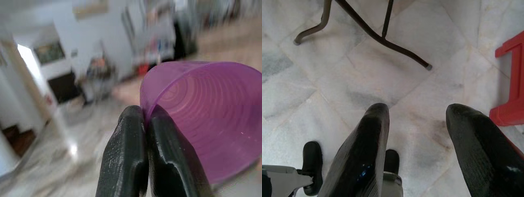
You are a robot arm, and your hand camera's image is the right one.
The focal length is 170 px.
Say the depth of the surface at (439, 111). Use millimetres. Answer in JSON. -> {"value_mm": 682}
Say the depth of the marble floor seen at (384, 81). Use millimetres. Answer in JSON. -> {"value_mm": 720}
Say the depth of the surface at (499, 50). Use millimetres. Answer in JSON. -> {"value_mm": 706}
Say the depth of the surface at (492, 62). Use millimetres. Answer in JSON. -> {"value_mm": 724}
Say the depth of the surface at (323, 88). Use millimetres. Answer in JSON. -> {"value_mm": 726}
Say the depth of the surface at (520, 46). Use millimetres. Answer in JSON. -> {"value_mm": 606}
